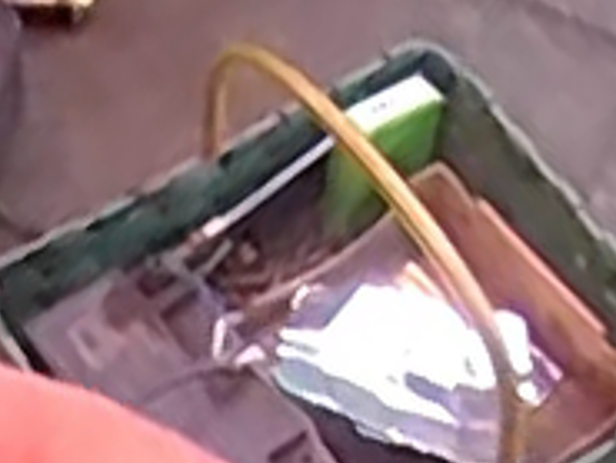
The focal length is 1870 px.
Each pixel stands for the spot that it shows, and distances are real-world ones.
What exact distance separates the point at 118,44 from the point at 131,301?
0.920ft

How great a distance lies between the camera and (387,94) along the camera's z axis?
980 mm

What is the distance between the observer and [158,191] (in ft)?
3.028

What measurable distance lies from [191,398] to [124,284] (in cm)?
7.1

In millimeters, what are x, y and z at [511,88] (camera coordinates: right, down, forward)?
(119, -84, 1123)

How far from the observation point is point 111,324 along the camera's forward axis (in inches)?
33.57

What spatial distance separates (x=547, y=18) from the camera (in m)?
1.169

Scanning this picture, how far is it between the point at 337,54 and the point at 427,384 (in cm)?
26.2

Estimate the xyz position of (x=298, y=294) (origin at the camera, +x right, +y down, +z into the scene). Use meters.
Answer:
(-0.005, 0.032, 0.961)

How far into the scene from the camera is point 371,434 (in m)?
0.855

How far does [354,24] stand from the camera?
1128 mm

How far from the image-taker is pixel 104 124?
1.066 meters

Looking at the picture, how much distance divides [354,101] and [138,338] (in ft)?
0.646

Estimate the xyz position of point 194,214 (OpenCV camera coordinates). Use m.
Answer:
(-0.058, -0.009, 0.963)

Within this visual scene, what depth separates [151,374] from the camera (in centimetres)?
84.0

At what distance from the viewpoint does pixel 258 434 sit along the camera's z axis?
82.4cm

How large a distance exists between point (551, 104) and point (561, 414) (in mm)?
245
